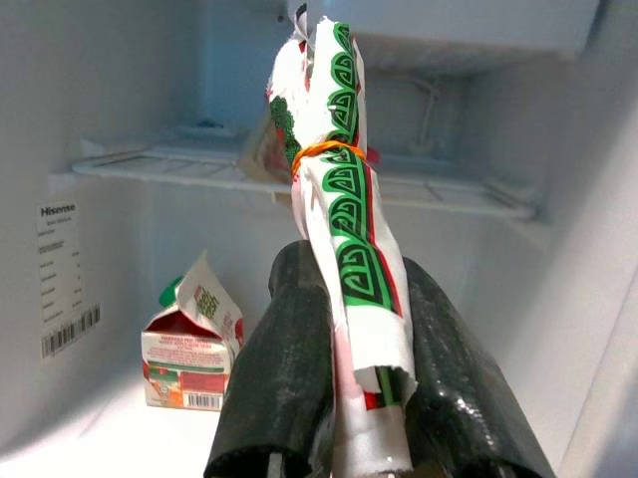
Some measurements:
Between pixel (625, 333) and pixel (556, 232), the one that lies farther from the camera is pixel (556, 232).
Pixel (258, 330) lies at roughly 6.5 cm from the camera.
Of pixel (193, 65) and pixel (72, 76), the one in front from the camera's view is pixel (72, 76).
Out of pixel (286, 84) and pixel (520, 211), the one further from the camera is pixel (520, 211).
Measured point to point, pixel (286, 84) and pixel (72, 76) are 20.1 cm apart.
